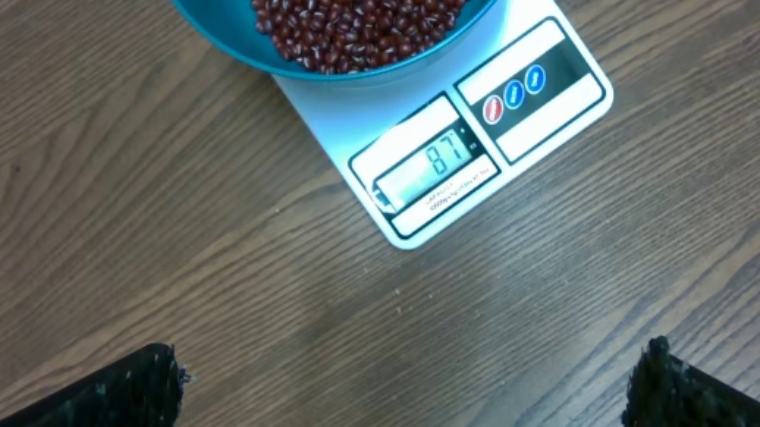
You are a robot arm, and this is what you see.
The white scale at [435, 129] is located 18.7 cm from the end effector's fingertips.
The gap from the gripper tips to the display at [445, 156] is around 18.3 cm.
